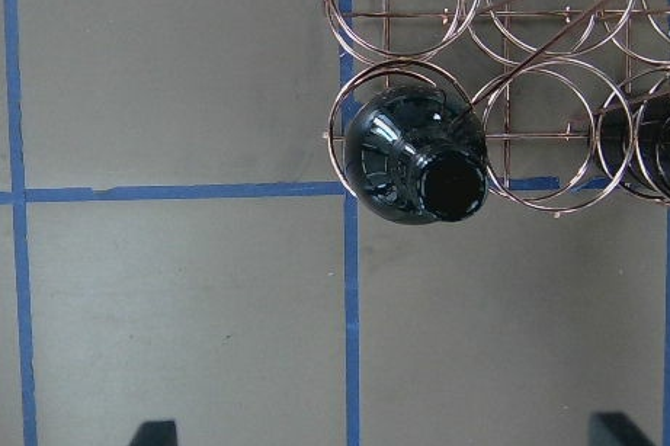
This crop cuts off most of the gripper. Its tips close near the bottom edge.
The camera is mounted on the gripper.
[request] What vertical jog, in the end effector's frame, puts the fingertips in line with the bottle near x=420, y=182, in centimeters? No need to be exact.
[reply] 5 centimeters up
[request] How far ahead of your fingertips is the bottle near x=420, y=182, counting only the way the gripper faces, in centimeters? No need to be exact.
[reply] 9 centimeters
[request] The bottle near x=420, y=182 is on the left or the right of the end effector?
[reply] Right
